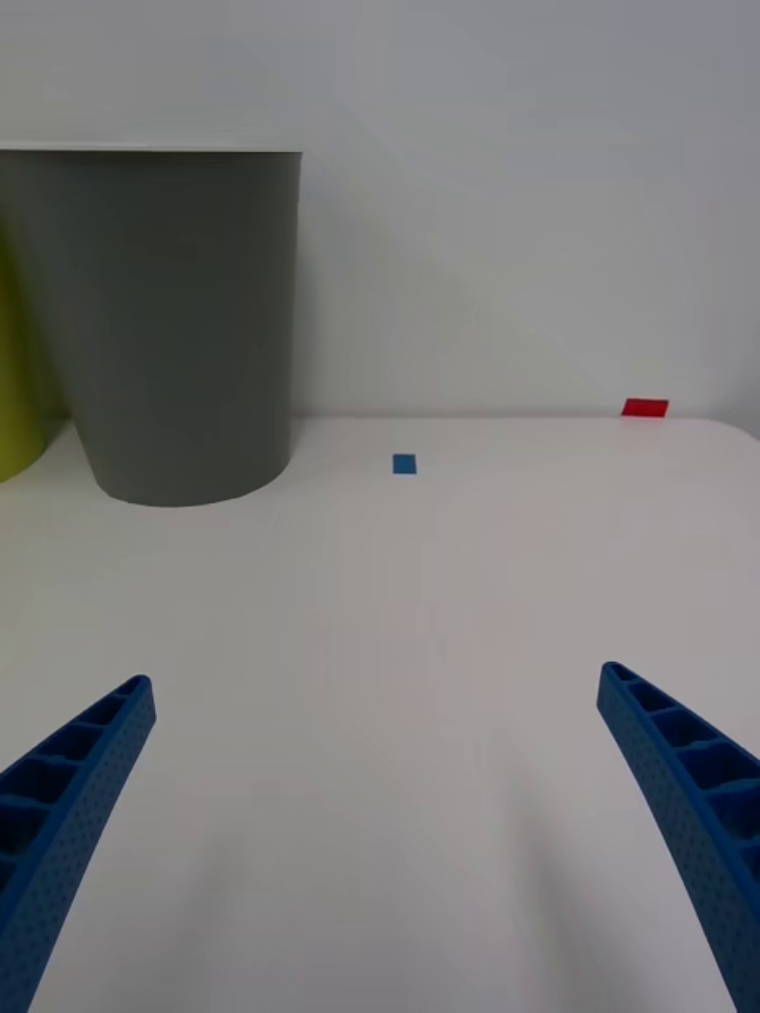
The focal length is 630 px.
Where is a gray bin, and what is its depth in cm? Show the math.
Pixel: (167, 318)
Endpoints: (147, 502), (150, 152)
Size in the image = √((150 - 147)² + (502 - 152)²) = 350 px
True size ≈ 22.5 cm
Distance = focal length × true size / size in the image = 630 × 22.5 / 350 = 40.5 cm
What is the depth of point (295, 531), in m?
0.42
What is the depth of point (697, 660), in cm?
31.8
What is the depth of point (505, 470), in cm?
51.1
